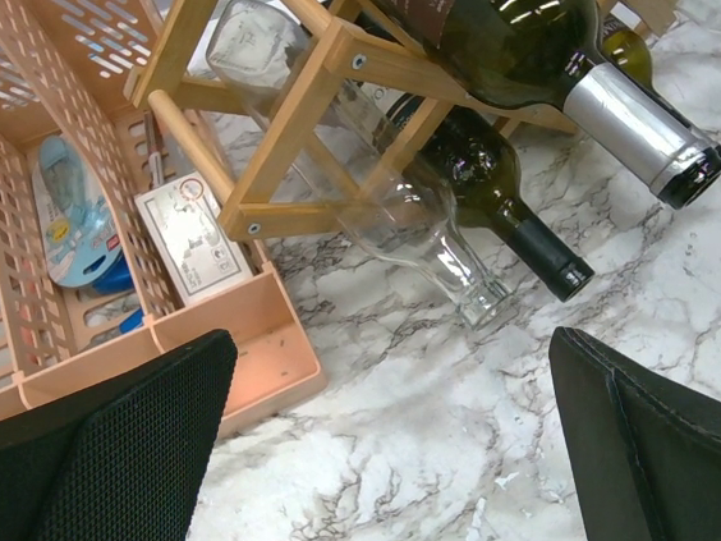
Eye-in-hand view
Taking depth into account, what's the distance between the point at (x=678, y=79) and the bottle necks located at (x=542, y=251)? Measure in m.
The distance is about 0.309 meters.
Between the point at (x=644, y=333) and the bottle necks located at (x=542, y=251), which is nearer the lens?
It's the bottle necks located at (x=542, y=251).
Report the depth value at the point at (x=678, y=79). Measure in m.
Estimated at 0.517 meters.
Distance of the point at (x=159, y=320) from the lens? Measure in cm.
35.7 centimeters from the camera.
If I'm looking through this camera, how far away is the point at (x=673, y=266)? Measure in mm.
436 millimeters, roughly.
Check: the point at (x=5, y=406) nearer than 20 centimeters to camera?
No.
